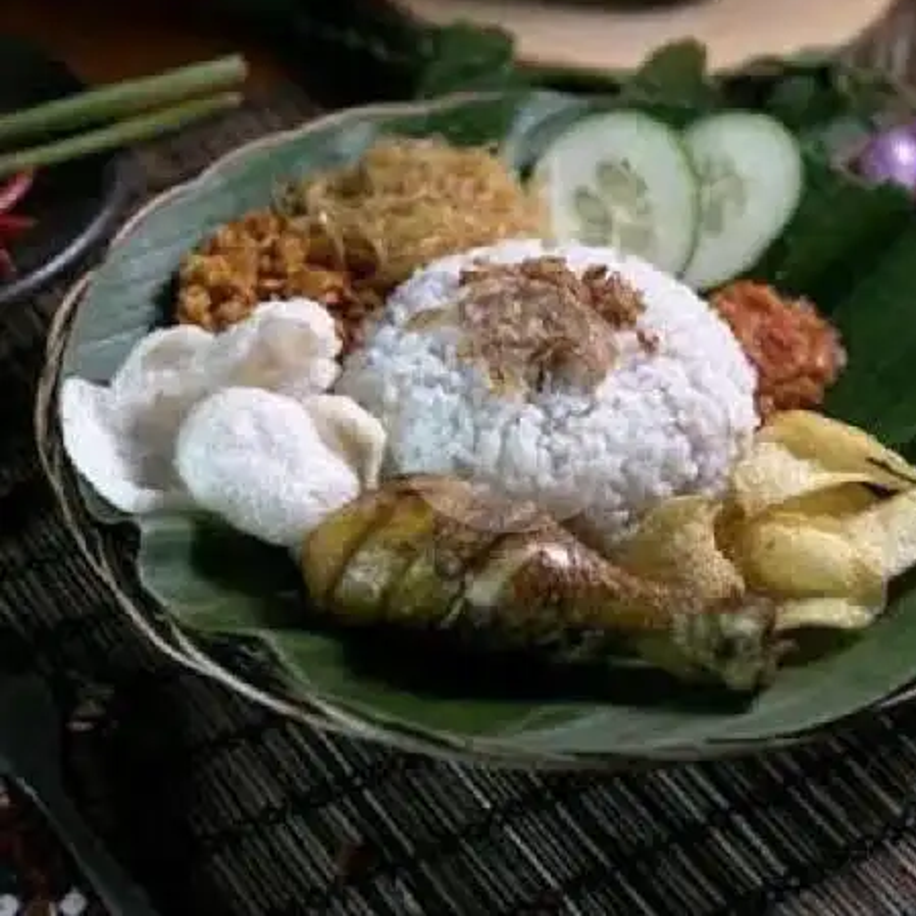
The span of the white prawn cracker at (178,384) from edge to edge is 42 mm.
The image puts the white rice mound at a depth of 876 mm.
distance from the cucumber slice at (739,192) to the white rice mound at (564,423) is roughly 122 mm
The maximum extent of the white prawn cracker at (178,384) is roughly 74 mm.
